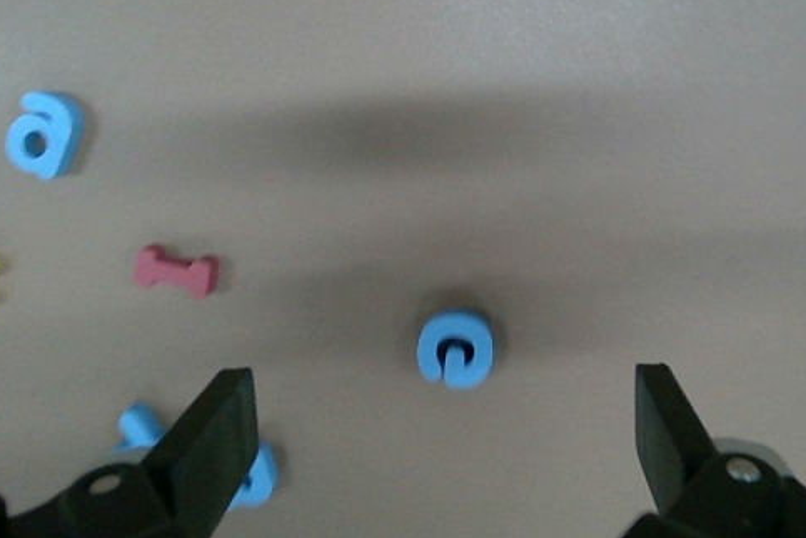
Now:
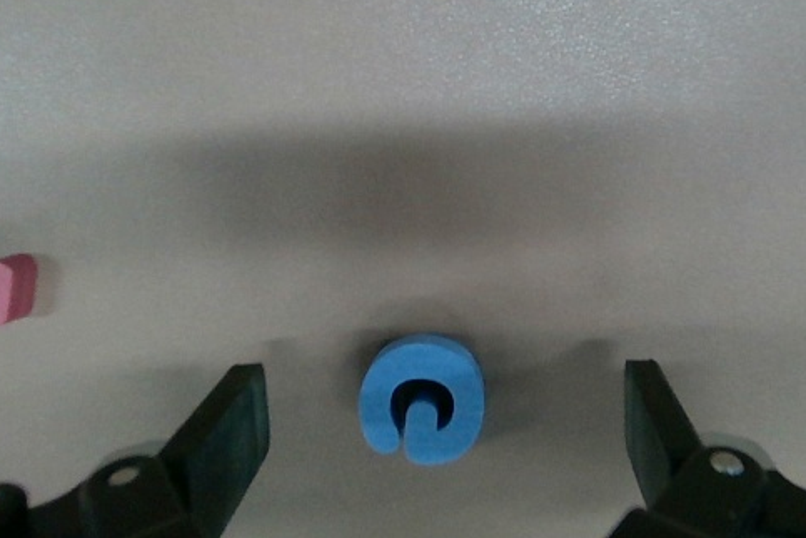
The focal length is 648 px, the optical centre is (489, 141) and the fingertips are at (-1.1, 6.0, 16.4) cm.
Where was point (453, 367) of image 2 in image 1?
[475, 329]
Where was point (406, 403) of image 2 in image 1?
[445, 352]
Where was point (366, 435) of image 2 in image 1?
[422, 368]
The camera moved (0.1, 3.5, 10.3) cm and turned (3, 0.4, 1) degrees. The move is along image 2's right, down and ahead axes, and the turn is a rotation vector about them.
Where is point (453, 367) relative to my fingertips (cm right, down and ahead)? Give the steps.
Same point in image 1: (475, 329)
Lens distortion: small, but the shift is too small to rely on once the turn is undone
Depth by eye ≈ 15.3 cm
Right of the camera = (x - centre x) * depth / focal length = (453 - 489) * 15.3 / 648 = -0.9 cm
Down from the camera = (y - centre y) * depth / focal length = (367 - 141) * 15.3 / 648 = 5.3 cm
Offset = (right, down, depth) - fingertips = (-0.9, 5.3, 15.3) - (-1.1, 6.0, 16.4) = (0.2, -0.7, -1.1) cm
Between the fingers? yes
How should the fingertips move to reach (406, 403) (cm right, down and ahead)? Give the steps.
Same point in image 1: (445, 352)
Lens distortion: small, but the shift is too small to rely on once the turn is undone
Depth by eye ≈ 16.1 cm
Right of the camera = (x - centre x) * depth / focal length = (406 - 489) * 16.1 / 648 = -2.1 cm
Down from the camera = (y - centre y) * depth / focal length = (403 - 141) * 16.1 / 648 = 6.5 cm
Offset = (right, down, depth) - fingertips = (-2.1, 6.5, 16.1) - (-1.1, 6.0, 16.4) = (-1.0, 0.5, -0.3) cm
Between the fingers? yes
